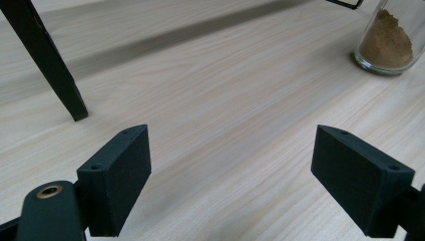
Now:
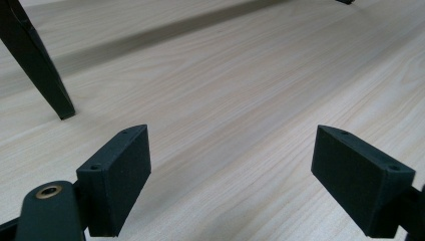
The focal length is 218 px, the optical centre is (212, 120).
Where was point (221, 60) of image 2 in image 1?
[228, 64]
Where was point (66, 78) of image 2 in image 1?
[80, 81]
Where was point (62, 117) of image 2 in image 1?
[76, 119]
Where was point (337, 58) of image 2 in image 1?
[343, 63]
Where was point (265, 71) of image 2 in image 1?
[271, 75]
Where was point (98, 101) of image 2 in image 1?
[110, 104]
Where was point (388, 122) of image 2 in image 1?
[394, 125]
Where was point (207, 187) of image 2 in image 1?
[216, 187]
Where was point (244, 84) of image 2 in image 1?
[251, 88]
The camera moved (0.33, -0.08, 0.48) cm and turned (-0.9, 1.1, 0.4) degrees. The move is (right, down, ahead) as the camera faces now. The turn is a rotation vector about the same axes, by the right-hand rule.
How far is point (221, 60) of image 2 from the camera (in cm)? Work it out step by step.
Match in image 1: (228, 64)
Lens distortion: small
With the camera's turn undone = (228, 64) rotated by (0.9, -1.1, -0.4) degrees = (223, 60)
Shift in x = 223 - 221 = 2 px, too small to triangulate
Depth ~ 23.3 cm
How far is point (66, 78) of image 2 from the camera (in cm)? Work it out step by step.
Match in image 1: (80, 81)
Lens distortion: small
With the camera's turn undone = (80, 81) rotated by (0.9, -1.1, -0.4) degrees = (74, 78)
Shift in x = 74 - 66 = 8 px, too small to triangulate
Depth ~ 20.7 cm
